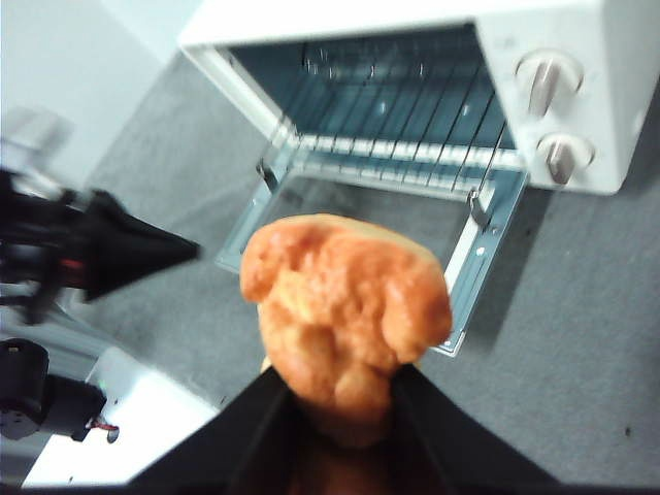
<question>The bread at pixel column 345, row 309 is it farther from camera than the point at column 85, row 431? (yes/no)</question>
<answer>no</answer>
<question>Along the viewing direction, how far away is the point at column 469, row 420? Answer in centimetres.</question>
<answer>8.2 cm from the camera.</answer>
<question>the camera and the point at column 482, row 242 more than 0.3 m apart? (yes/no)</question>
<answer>yes</answer>
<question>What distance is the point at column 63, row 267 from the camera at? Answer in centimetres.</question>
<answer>31.6 cm.</answer>
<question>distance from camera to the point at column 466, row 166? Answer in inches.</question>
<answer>The depth is 16.3 in.</answer>
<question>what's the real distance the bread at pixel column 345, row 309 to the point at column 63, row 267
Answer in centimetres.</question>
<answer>They're about 29.3 cm apart.</answer>
